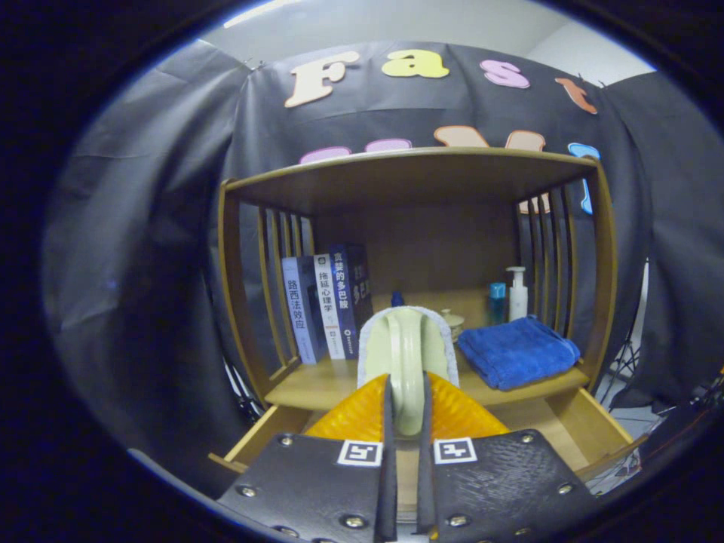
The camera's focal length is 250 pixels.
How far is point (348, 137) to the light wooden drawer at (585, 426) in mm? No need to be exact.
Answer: It's about 945 millimeters.
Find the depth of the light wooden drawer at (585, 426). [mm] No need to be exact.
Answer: Roughly 172 millimeters from the viewpoint.
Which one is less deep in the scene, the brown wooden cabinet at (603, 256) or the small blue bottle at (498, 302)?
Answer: The brown wooden cabinet is closer.
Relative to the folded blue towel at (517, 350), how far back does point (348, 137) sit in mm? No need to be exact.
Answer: It's 345 millimeters farther away.
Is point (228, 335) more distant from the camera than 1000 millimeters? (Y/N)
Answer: N.
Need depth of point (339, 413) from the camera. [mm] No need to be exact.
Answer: It's about 92 millimeters away.
